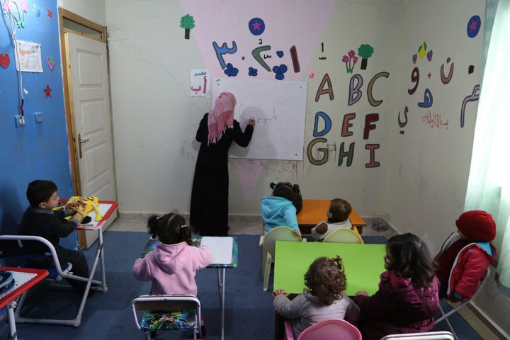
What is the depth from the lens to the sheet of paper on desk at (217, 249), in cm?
237.9
